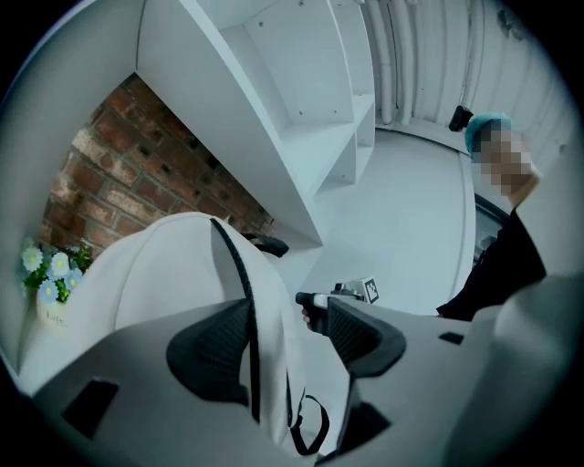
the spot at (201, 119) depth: 18.1 centimetres
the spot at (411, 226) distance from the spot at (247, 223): 93.4 centimetres
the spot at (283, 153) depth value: 18.7 centimetres
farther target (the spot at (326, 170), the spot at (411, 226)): the spot at (411, 226)
